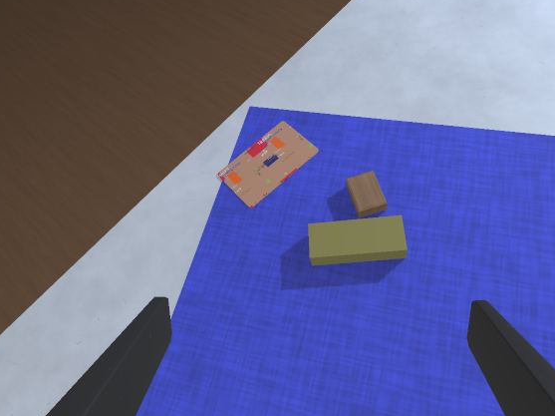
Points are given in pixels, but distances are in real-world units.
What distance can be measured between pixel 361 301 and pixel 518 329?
11.3 cm

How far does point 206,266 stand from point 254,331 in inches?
2.83

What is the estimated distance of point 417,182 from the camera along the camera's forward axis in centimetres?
37.3

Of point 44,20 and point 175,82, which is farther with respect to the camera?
point 44,20

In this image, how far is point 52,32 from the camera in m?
2.053

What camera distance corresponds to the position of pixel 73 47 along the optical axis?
1.971 meters

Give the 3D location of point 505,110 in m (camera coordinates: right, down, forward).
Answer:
(0.209, -0.089, 0.391)

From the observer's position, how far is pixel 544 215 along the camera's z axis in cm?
33.8

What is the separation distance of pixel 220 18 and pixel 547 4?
1644mm

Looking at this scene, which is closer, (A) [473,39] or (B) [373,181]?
(B) [373,181]

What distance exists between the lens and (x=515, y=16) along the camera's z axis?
1.443ft

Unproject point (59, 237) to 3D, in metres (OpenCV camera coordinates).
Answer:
(-0.741, 0.102, 1.498)

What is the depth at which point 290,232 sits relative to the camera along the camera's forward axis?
374 mm

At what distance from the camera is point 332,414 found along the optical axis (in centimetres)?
30.3

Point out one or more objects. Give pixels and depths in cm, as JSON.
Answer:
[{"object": "block", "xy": [357, 240], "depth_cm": 34.0}, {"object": "card", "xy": [267, 164], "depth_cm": 41.2}]

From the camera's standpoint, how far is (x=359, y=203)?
0.359m

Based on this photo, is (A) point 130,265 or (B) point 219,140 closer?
(A) point 130,265

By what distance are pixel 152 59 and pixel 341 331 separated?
1.762 m
